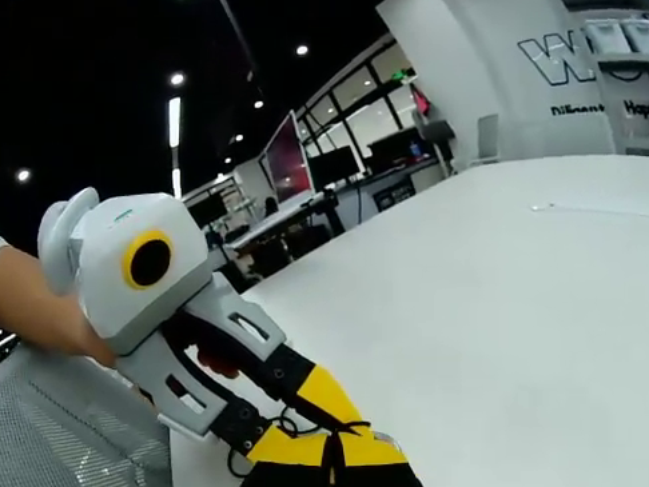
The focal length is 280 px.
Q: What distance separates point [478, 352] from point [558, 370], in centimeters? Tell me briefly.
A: About 6.2cm.
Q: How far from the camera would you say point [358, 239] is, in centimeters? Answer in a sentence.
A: That's 58.9cm.
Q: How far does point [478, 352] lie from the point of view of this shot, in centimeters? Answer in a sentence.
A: It's 16.5cm away.
